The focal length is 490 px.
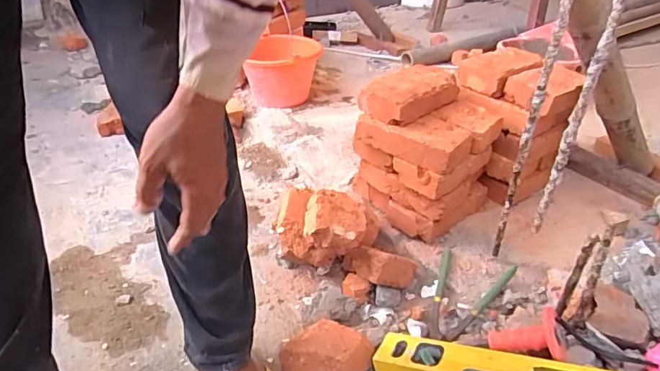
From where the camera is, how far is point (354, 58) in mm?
2063

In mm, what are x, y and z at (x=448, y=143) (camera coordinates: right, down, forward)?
(210, -75, 862)

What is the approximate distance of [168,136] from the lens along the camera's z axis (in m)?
0.430

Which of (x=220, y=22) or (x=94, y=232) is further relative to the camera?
(x=94, y=232)

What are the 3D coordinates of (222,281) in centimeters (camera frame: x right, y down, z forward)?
(-14.6, 13.0, 67.0)

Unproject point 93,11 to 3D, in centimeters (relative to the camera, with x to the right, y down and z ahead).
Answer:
(-24.0, -17.7, 49.1)

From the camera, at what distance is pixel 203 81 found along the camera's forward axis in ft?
1.376

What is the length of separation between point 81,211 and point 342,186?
636mm

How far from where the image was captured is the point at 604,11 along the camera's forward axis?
0.808 metres

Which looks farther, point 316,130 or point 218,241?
point 316,130

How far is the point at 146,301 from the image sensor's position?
35.97 inches

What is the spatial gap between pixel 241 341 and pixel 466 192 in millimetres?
536

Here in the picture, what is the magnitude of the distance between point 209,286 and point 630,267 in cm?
74.9

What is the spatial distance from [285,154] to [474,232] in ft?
1.863

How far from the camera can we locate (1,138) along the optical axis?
1.760 feet

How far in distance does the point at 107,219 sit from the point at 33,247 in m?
0.556

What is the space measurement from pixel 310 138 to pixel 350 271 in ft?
1.704

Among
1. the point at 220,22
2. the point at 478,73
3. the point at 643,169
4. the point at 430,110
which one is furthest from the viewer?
the point at 643,169

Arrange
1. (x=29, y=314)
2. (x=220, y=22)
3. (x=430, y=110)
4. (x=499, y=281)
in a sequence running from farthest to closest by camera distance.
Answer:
(x=430, y=110) → (x=499, y=281) → (x=29, y=314) → (x=220, y=22)

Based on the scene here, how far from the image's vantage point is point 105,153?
146.2 centimetres

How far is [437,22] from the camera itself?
259.9 centimetres

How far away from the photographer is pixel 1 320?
57.6cm

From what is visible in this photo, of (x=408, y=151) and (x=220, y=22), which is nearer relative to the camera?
(x=220, y=22)
